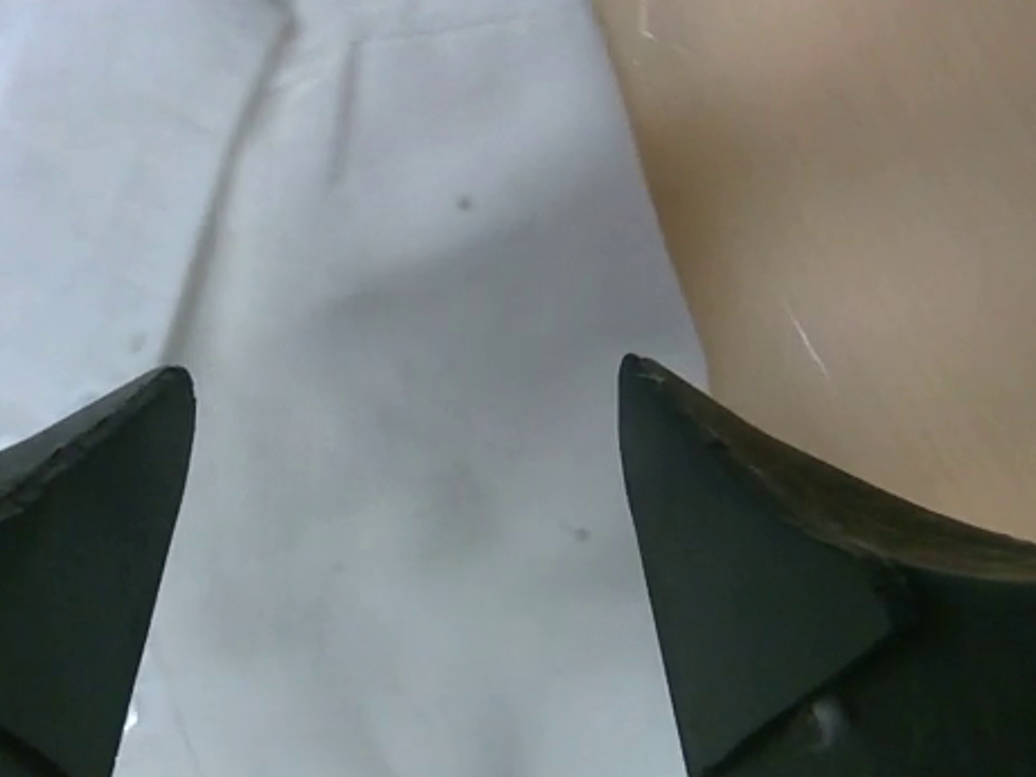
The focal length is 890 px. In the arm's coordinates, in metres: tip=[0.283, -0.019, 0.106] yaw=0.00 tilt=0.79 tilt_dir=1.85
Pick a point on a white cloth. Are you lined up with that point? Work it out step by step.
White cloth: pixel (402, 611)
Spot straight below the gripper: (441, 353)
Offset right in the image: about -0.009 m
Offset up in the image: about -0.054 m
Image right, in the arm's axes = (cos(yaw), sin(yaw)) = (cos(0.00), sin(0.00)) = (1.000, 0.000)
Image up, in the arm's axes = (-sin(yaw), cos(yaw)) = (0.000, 1.000)
Move = offset right * image right + offset up * image up = -0.009 * (1.000, 0.000) + (-0.054) * (0.000, 1.000) = (-0.009, -0.054) m
Goal = tip + move = (0.283, -0.019) + (-0.009, -0.054) = (0.274, -0.073) m
Distance to move = sqrt((-0.009)^2 + (-0.054)^2) = 0.055 m
Lined up (within 0.02 m)? 0.055 >= 0.02, so no
